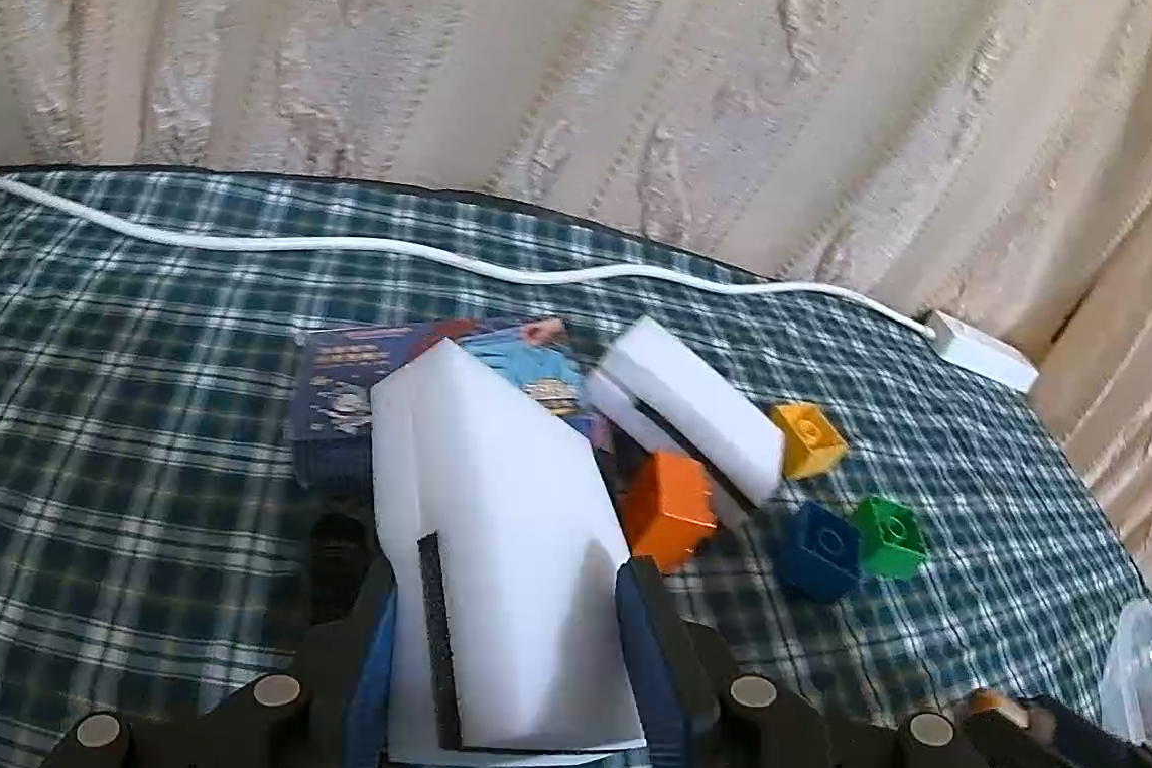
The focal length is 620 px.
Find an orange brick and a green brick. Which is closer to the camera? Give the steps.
Orange brick: pixel (667, 514), depth ≈ 19.8 cm
Green brick: pixel (891, 537), depth ≈ 23.6 cm
Compare the depths: 19.8 < 23.6
Closer to the camera: orange brick
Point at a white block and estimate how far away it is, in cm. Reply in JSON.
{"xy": [477, 469], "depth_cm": 10.9}
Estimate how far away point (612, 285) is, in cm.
36.8
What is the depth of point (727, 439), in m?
0.23
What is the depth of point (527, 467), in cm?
12.2
